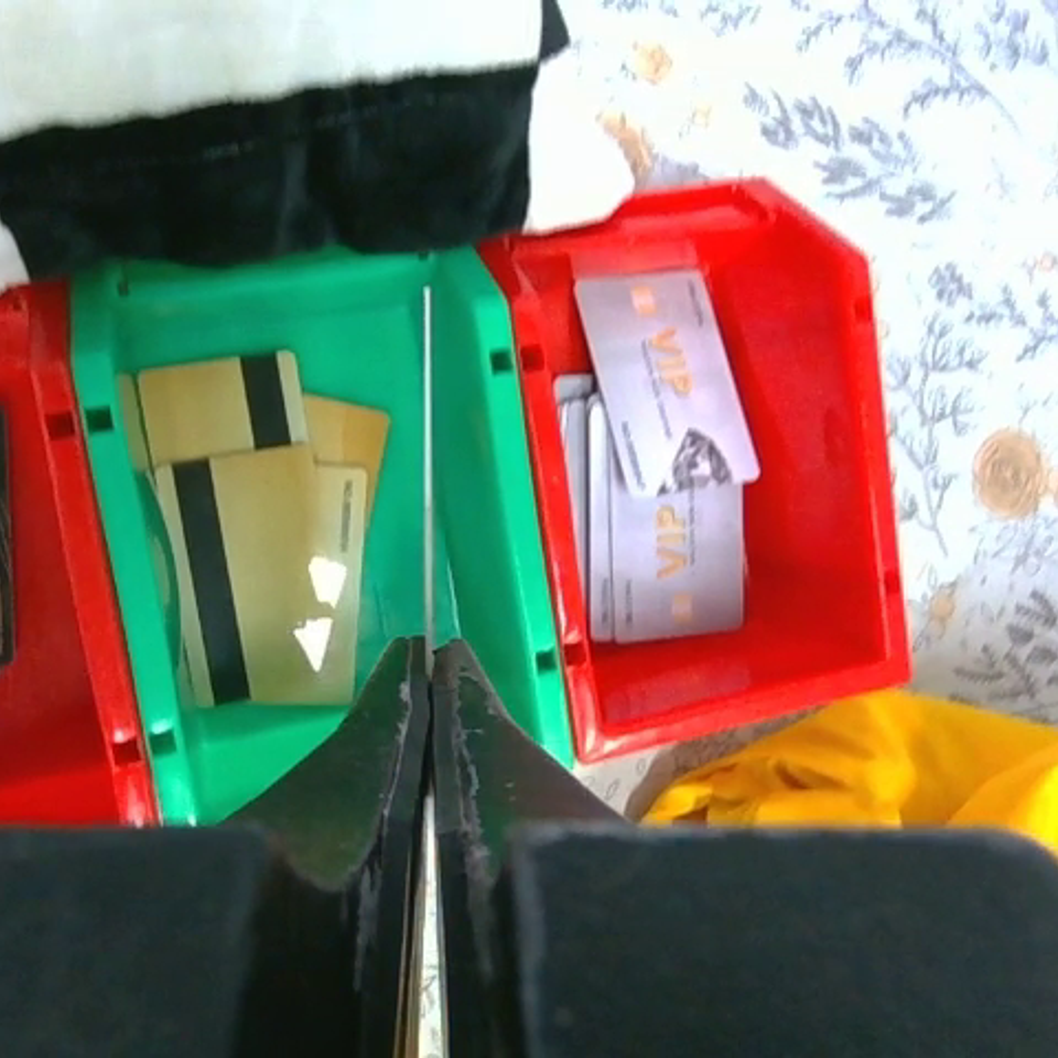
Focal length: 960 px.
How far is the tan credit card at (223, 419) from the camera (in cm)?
32.3
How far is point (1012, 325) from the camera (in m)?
0.41
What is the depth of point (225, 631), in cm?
33.0
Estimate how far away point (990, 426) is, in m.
0.41
